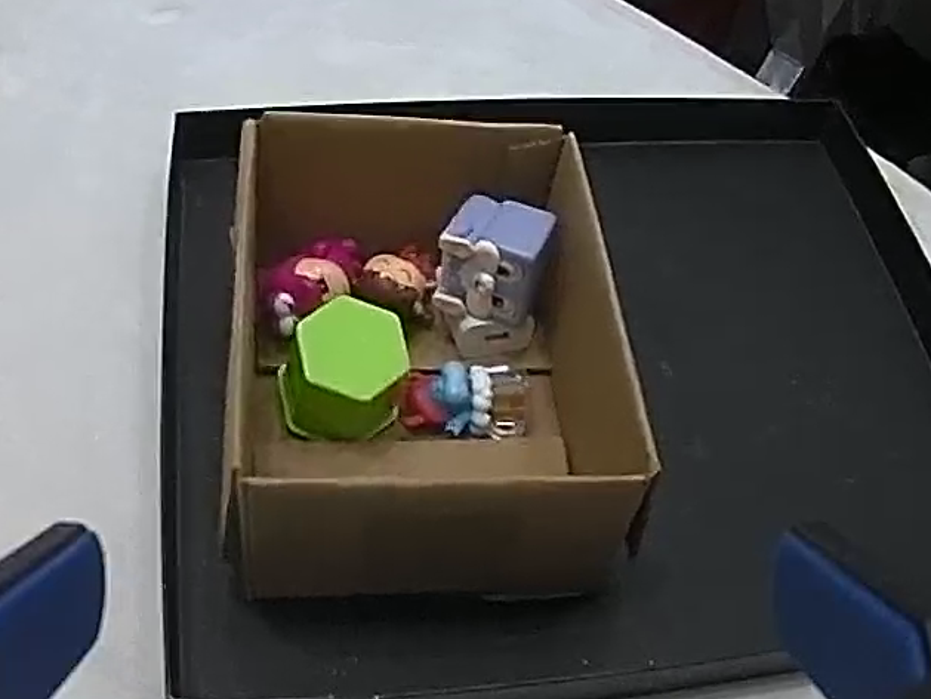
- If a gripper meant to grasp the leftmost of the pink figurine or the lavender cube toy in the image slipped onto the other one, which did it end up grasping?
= the lavender cube toy
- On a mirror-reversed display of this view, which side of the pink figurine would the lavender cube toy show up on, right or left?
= left
